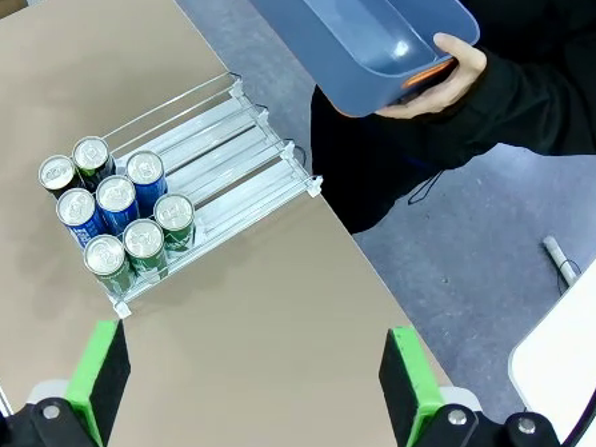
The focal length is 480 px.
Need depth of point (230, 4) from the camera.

~2.028 m

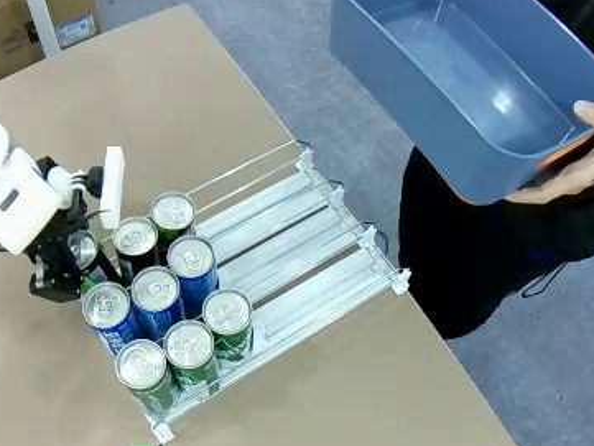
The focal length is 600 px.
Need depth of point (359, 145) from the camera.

~2.023 m

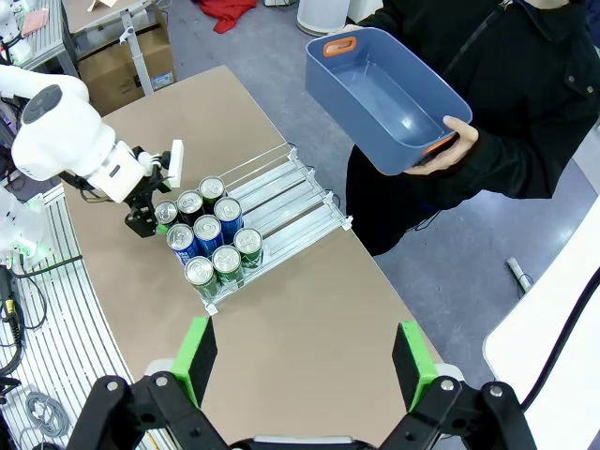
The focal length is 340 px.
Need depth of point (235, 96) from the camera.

~0.916 m

